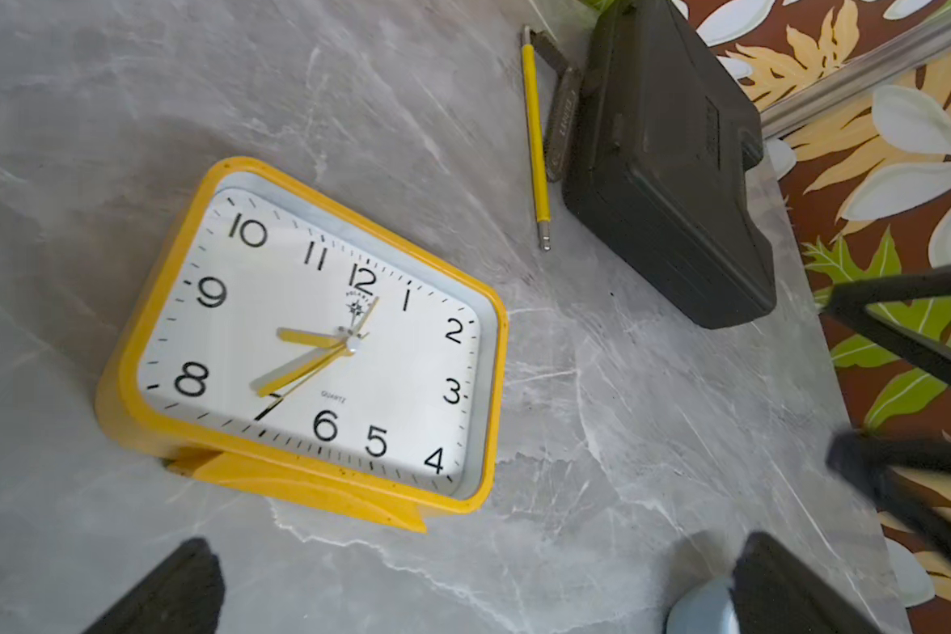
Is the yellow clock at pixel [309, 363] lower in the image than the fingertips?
No.
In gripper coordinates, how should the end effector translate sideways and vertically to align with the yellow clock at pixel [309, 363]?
Move the gripper 6.3 cm to the left and 3.7 cm down.
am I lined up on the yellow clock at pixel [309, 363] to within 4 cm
no
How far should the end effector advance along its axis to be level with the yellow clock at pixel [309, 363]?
The yellow clock at pixel [309, 363]: 10.7 cm.
